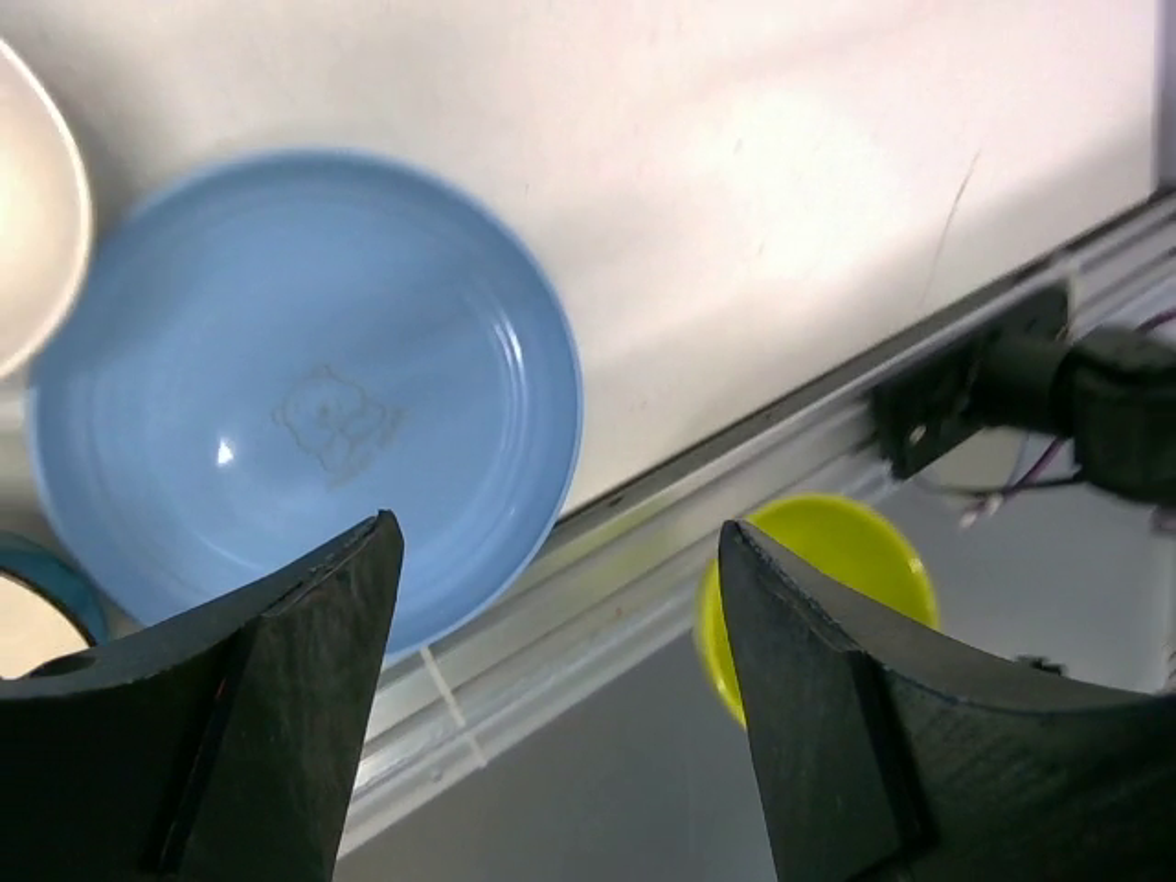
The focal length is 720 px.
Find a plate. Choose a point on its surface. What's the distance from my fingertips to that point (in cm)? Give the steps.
Where the fingertips would meet: at (556, 531), depth ~ 14.9 cm
Plate: at (307, 344), depth ~ 27.9 cm
Ahead = object depth - fingertip depth = 27.9 - 14.9 = 13.0 cm
Right of the fingertips ~ -10.2 cm
Down from the fingertips ~ -5.7 cm
Straight-line distance = sqrt(ahead**2 + right**2 + down**2) = sqrt(13.0**2 + (-10.2)**2 + (-5.7)**2) = 17.5 cm
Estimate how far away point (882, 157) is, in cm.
41.0
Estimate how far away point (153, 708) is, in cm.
6.7
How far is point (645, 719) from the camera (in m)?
0.414
